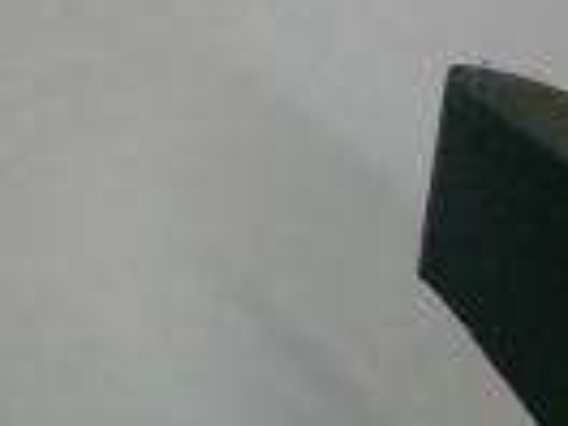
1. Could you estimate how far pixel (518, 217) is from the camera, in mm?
97 mm.
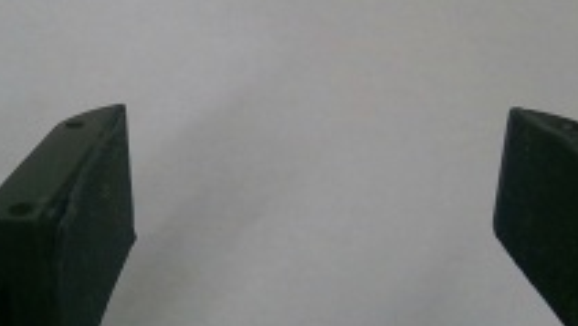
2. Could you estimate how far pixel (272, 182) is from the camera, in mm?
163 mm.
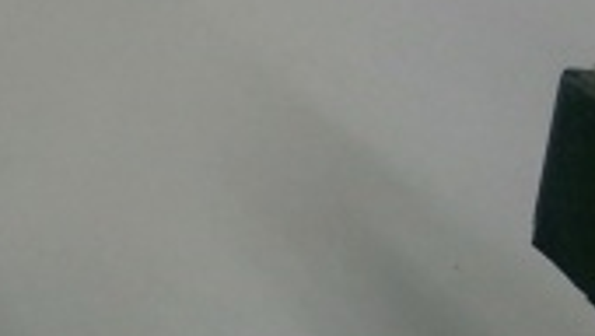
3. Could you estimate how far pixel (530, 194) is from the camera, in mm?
161 mm.
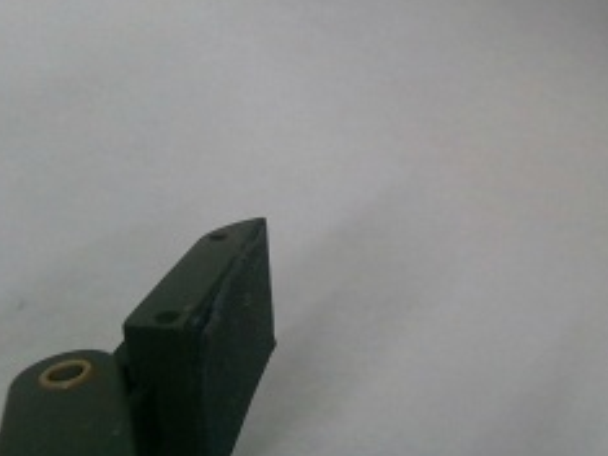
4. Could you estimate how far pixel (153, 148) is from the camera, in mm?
161 mm.
